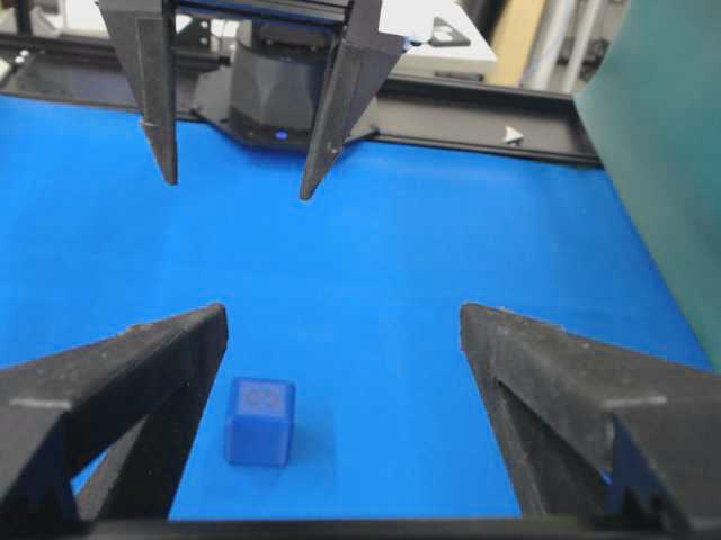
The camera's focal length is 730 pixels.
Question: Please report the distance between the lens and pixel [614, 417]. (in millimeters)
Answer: about 94 mm

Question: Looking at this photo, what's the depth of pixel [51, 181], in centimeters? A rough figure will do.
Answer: about 65 cm

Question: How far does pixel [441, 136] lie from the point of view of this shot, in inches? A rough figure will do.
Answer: about 32 in

